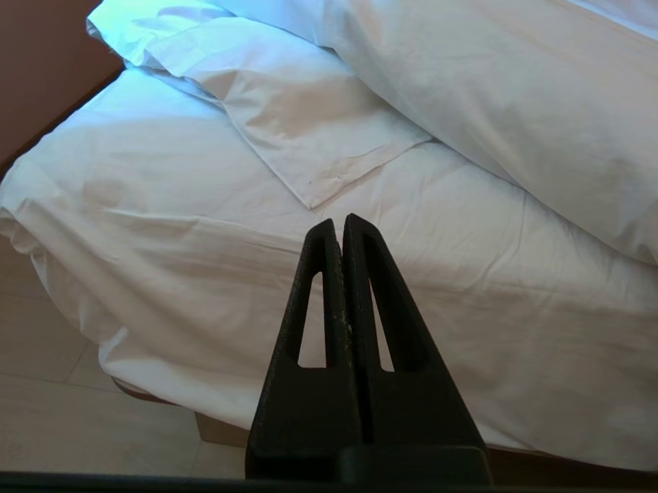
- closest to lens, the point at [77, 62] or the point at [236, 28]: the point at [236, 28]
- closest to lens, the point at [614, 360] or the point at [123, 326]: the point at [614, 360]
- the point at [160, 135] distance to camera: 489 millimeters
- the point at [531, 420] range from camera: 488 millimeters
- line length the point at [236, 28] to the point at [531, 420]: 584 millimeters
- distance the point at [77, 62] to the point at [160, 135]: 1548 millimeters
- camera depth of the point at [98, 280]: 456 millimeters
